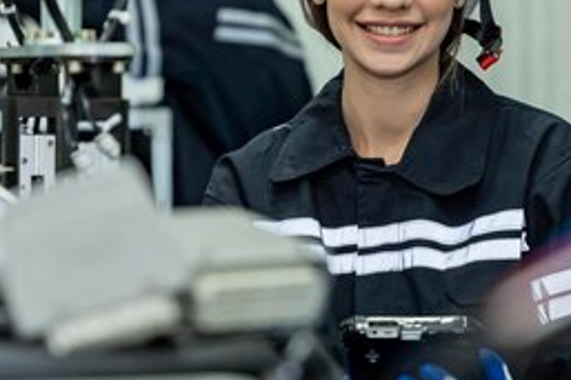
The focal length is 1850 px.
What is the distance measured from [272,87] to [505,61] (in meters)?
1.93

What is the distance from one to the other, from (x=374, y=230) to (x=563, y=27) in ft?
15.2

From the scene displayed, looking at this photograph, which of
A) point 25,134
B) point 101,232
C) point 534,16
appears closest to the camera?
point 101,232

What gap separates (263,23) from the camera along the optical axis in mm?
4910

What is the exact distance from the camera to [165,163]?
484 cm

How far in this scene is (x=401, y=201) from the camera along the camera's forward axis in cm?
219

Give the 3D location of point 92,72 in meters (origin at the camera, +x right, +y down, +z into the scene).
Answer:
(-0.19, -0.12, 1.83)

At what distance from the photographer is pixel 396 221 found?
2.18m

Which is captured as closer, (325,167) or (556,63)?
(325,167)

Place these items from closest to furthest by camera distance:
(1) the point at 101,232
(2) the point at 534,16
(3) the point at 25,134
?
(1) the point at 101,232 < (3) the point at 25,134 < (2) the point at 534,16

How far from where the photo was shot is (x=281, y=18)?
5007 mm

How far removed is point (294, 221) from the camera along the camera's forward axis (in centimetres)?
219

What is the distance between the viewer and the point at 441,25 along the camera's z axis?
2283mm

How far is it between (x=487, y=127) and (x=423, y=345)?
309mm

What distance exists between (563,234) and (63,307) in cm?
121

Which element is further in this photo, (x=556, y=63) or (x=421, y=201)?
(x=556, y=63)

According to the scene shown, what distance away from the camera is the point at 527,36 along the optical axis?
21.9 ft

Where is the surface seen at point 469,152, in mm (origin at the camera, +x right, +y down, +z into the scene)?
(216, -45, 2184)

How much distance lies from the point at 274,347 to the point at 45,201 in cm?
18

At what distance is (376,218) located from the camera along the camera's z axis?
2.19 meters

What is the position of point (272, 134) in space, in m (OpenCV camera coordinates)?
(-0.02, -0.07, 2.33)

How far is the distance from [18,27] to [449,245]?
56 centimetres

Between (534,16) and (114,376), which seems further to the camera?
(534,16)
